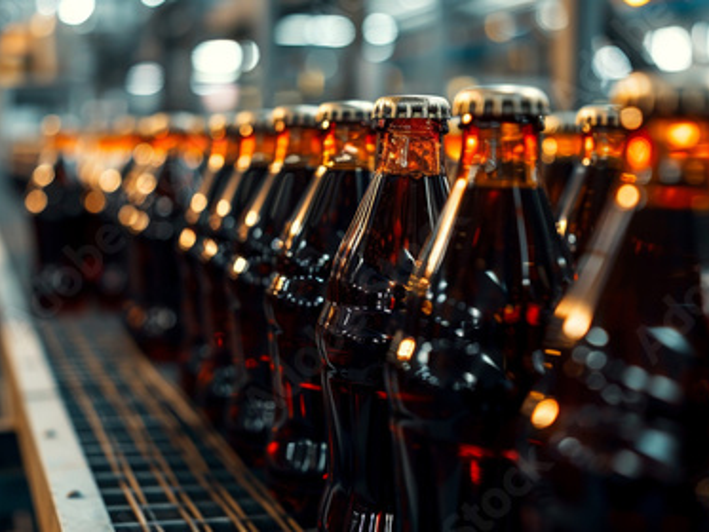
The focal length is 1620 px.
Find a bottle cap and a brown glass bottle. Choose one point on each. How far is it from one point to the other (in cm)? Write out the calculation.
Bottle cap: pixel (681, 95), depth ≈ 43.2 cm
Brown glass bottle: pixel (306, 306), depth ≈ 65.9 cm
Offset across the image ≈ 12.7 cm
Depth offset = 65.9 - 43.2 = 22.7 cm
Straight-line distance = √(offset across the image² + depth offset²) = √(12.7² + 22.7²) = 26.0 cm
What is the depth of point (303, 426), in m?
0.694
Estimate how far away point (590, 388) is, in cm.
45.2
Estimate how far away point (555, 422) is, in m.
0.462
